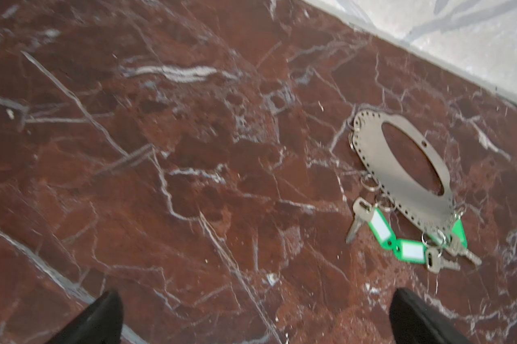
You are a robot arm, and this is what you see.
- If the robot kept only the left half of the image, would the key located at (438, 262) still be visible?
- No
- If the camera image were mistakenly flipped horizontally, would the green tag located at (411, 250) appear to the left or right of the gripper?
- Left
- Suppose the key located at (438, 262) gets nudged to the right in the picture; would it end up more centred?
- No
